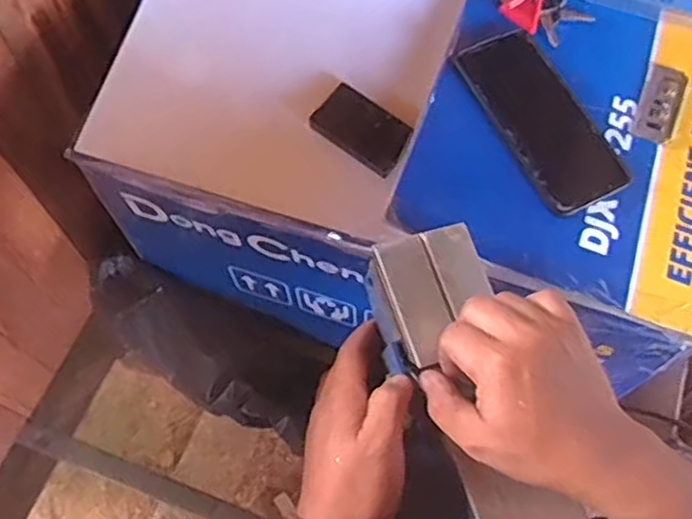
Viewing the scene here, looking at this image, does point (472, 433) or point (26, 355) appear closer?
point (472, 433)

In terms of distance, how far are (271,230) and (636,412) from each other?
45.8cm

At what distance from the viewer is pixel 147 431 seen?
5.746ft

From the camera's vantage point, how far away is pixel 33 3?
635 millimetres

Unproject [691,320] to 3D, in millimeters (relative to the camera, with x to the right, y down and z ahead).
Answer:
(258, 46, 515)

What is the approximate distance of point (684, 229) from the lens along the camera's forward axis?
54.7 centimetres

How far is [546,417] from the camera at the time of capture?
377mm

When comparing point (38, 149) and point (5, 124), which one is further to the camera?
point (38, 149)

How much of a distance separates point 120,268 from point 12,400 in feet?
0.736

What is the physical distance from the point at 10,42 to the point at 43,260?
26.5 cm

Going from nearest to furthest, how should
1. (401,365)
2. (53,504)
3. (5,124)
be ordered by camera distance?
(401,365) < (5,124) < (53,504)

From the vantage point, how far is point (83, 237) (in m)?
0.857

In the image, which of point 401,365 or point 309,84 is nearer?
point 401,365

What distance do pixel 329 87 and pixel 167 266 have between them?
31.0 centimetres

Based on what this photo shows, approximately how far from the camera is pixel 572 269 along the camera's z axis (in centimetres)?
52.3

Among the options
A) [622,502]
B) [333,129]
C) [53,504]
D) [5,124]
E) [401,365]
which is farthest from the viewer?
[53,504]

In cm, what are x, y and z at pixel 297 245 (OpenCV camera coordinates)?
(-4.1, -1.2, 60.3)

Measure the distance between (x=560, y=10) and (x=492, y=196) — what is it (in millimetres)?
204

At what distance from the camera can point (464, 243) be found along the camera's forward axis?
0.491 meters

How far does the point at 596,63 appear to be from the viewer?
1.977 ft

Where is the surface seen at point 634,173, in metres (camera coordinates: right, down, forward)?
(0.233, -0.069, 0.557)

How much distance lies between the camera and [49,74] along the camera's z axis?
2.256 ft

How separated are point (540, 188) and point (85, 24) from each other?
485 millimetres
